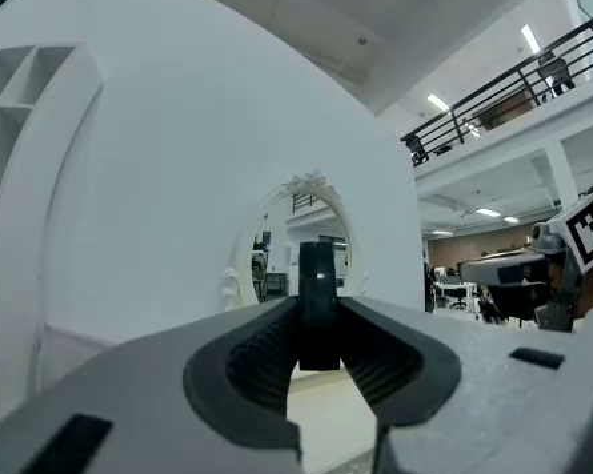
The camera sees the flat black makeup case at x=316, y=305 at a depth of 10.8 cm.
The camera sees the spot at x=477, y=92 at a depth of 206.7 cm.
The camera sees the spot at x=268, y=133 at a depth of 83.4 cm.
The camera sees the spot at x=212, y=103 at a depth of 75.6 cm.
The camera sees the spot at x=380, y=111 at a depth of 424.6 cm.
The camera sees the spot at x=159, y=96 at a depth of 67.2 cm.
